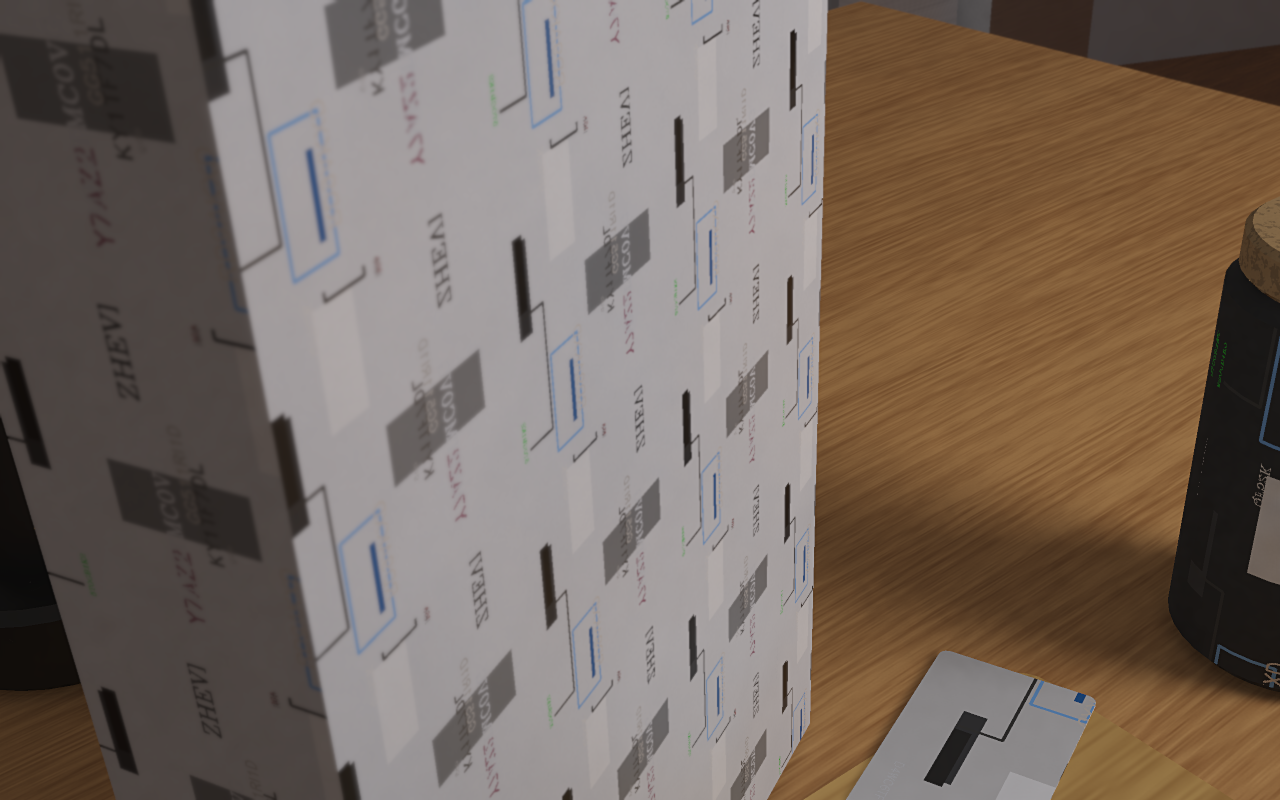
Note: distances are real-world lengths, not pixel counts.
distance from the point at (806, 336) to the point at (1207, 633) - 0.195 m
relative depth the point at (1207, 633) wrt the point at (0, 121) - 0.297 m
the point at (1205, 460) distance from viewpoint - 0.476 m
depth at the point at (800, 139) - 0.364 m
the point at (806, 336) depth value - 0.399 m
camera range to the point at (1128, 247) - 0.790 m
